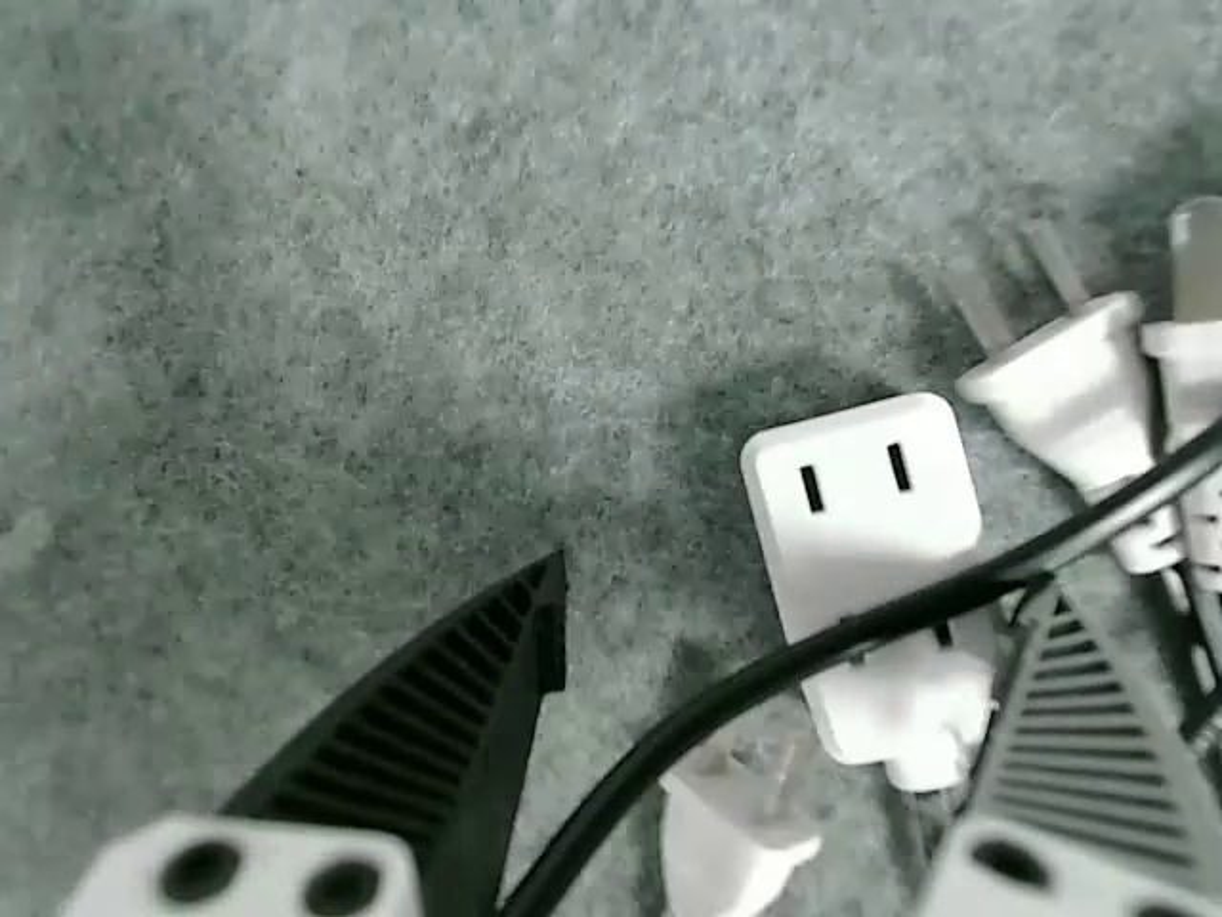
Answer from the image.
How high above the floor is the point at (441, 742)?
2.0 inches

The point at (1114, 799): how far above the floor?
2.1 inches

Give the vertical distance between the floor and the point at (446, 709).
1.8 inches

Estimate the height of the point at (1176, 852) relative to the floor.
2.3 inches

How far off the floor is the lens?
5.4 inches

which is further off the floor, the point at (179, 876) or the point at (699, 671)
The point at (179, 876)

